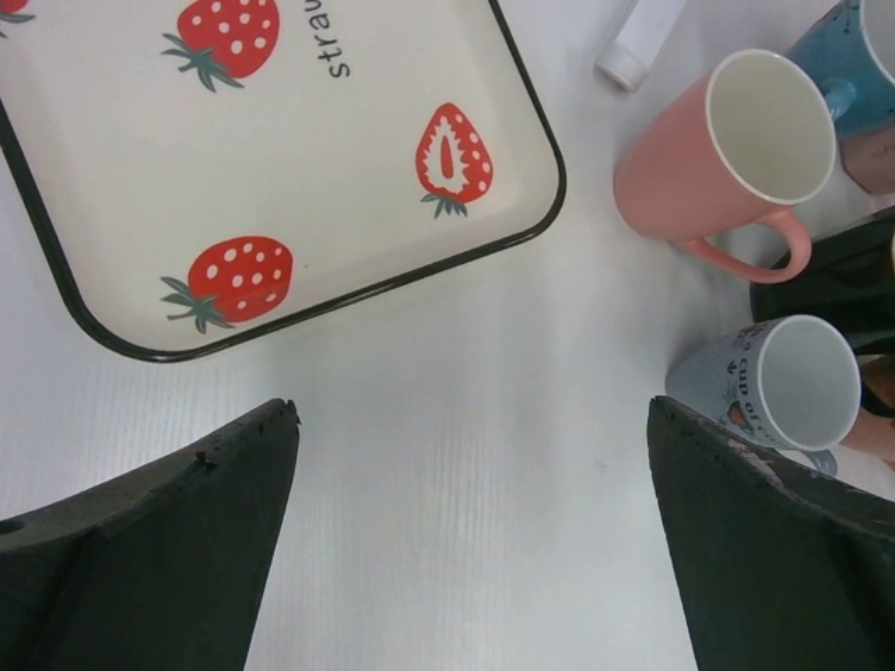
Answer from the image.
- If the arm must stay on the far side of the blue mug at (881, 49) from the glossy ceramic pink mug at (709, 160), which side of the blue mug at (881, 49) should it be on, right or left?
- Right.
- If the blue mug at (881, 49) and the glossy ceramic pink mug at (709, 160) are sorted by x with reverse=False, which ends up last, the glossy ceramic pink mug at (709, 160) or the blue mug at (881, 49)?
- The blue mug.
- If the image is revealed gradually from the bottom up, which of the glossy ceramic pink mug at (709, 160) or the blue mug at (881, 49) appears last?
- The blue mug.
